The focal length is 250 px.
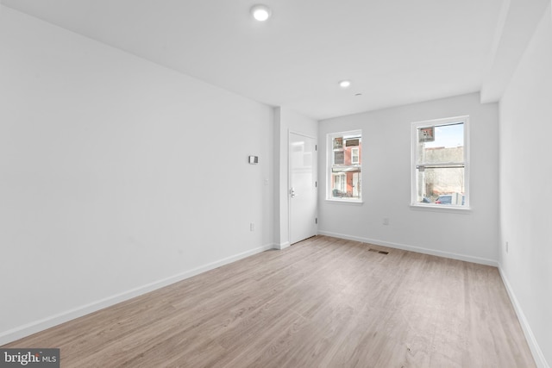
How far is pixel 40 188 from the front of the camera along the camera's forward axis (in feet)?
6.68

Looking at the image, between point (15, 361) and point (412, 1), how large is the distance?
149 inches

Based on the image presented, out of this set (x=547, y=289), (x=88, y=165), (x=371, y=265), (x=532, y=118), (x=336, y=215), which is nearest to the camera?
(x=547, y=289)

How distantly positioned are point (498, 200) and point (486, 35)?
2.40 meters

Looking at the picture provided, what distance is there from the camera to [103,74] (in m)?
2.38

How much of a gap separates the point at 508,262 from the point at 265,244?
3.17 m

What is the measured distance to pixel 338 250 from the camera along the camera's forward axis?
4.29 metres

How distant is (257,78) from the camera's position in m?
3.19

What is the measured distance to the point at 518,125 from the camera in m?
2.34

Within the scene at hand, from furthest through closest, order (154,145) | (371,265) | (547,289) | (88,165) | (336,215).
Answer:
(336,215) > (371,265) > (154,145) > (88,165) > (547,289)

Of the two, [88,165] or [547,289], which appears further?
[88,165]

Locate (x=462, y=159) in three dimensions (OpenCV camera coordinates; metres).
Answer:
(2.89, -0.39, 3.84)

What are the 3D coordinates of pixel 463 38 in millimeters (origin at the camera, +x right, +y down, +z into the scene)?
(1707, -1326, 2256)

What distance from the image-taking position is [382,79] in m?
3.20

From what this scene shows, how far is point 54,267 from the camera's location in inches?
83.0

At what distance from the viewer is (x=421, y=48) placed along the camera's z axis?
2.45m

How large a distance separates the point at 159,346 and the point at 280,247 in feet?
8.67

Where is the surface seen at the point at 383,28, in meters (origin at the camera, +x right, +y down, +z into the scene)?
(0.92, -1.33, 2.13)

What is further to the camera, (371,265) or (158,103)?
(371,265)

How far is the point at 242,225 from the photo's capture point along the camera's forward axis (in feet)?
12.7

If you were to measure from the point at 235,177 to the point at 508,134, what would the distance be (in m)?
3.41

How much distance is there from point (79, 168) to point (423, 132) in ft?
15.7

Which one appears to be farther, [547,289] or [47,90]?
[47,90]
